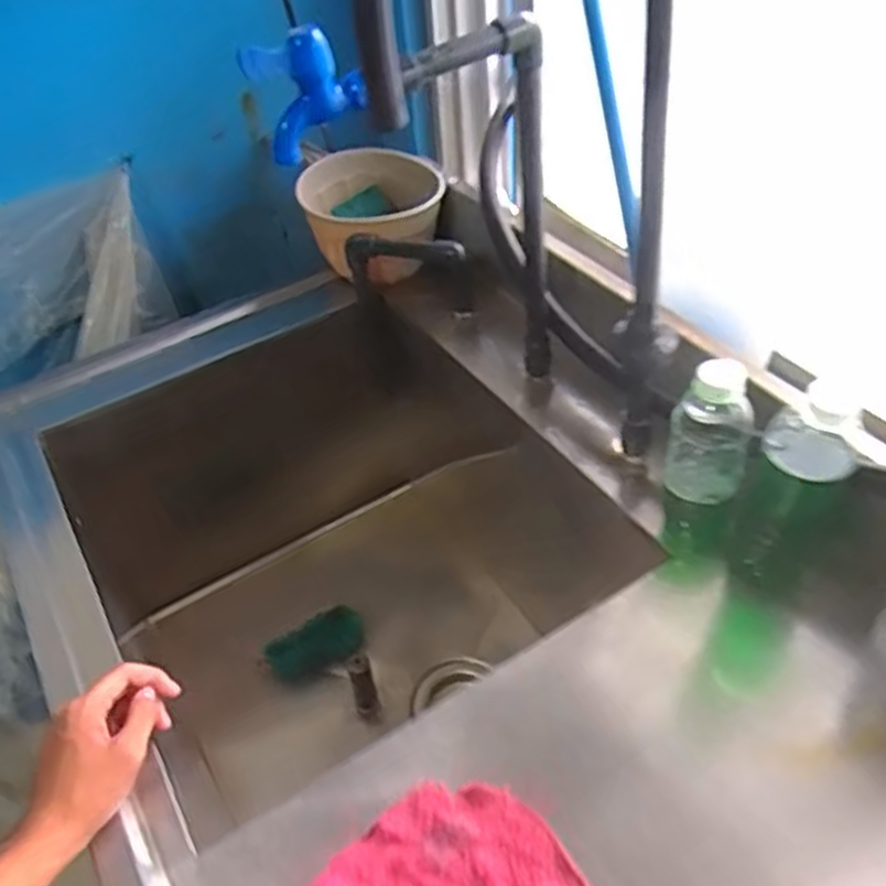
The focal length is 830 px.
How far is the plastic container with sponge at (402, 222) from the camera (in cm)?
105.6
